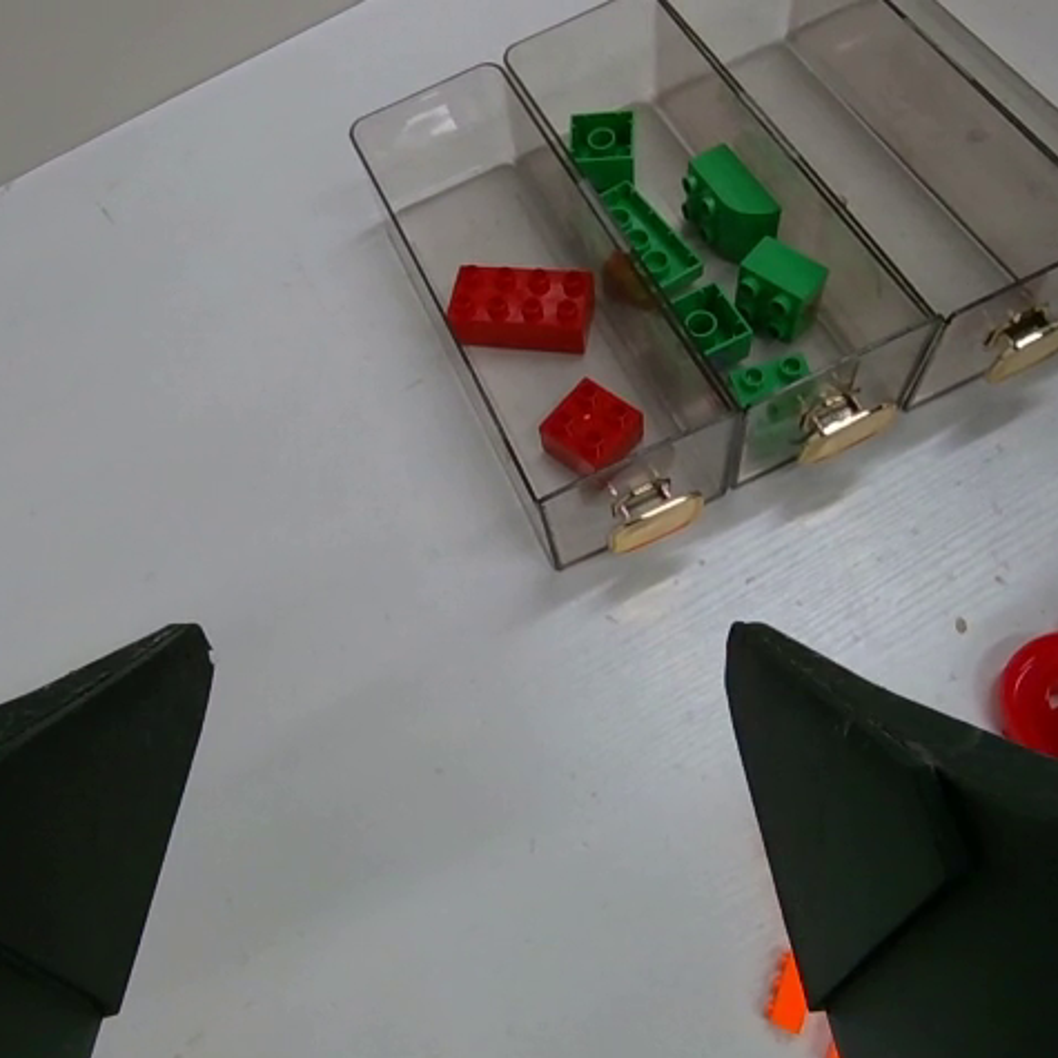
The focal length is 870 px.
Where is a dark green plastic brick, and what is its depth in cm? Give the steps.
Pixel: (733, 210)
Opposite edges: (691, 164), (759, 240)
Size in pixels = sqrt((759 - 691)**2 + (240 - 164)**2) = 102 px
Real size ~ 4.8 cm
Depth = focal length * real size / size in pixels = 870 * 4.8 / 102 = 40.9 cm
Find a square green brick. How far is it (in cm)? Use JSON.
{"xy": [604, 134], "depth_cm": 42.5}
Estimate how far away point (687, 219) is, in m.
0.418
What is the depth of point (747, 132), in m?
0.377
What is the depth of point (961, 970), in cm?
7.5
